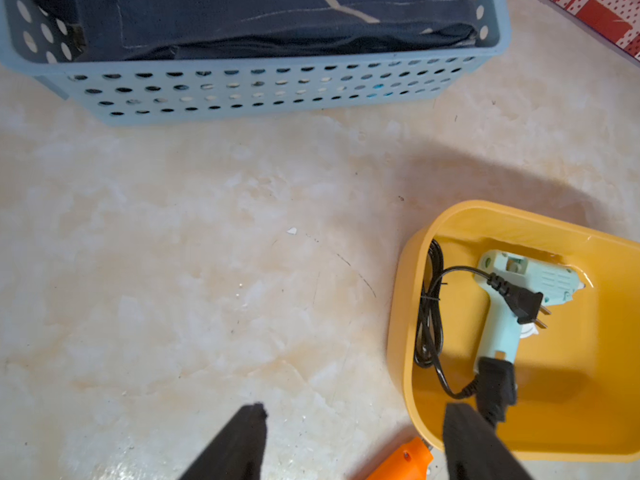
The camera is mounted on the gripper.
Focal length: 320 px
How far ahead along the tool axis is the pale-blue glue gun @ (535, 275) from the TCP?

About 17.6 centimetres.

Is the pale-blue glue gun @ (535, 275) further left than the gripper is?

no

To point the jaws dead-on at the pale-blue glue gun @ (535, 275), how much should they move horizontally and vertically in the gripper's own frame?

Right: 16.0 centimetres, down: 6.6 centimetres.

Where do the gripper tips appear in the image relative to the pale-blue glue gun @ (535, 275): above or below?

Below.

